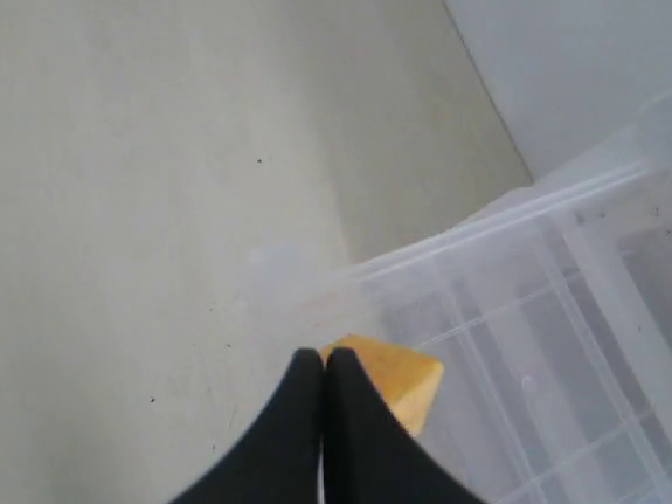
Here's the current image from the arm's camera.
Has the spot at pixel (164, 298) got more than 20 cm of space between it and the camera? yes
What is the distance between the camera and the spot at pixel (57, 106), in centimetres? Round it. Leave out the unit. 36
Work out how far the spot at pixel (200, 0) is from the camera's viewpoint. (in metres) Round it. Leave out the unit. 0.45
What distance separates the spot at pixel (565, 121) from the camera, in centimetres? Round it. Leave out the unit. 54
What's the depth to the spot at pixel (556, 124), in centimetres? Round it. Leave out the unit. 55
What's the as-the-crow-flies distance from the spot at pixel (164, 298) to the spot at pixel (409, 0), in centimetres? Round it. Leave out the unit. 43
